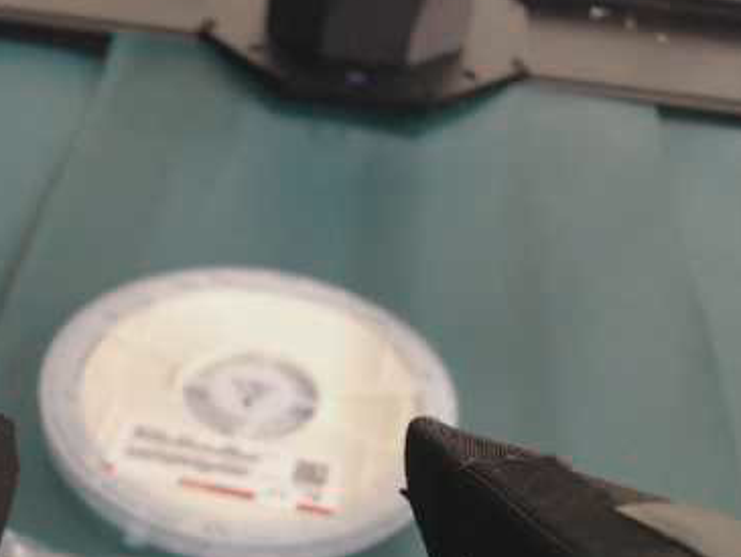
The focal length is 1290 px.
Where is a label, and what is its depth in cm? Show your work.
Position in the image: (191, 460)
Edge pixels: (116, 444), (336, 492)
Span in the image = √((336 − 116)² + (492 − 444)²) = 225 px
Actual span ≈ 8.8 cm
Distance = focal length × actual span / span in the image = 1290 × 8.8 / 225 = 50.5 cm
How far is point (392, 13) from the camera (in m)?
0.708
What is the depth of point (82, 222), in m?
0.626
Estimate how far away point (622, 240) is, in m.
0.656
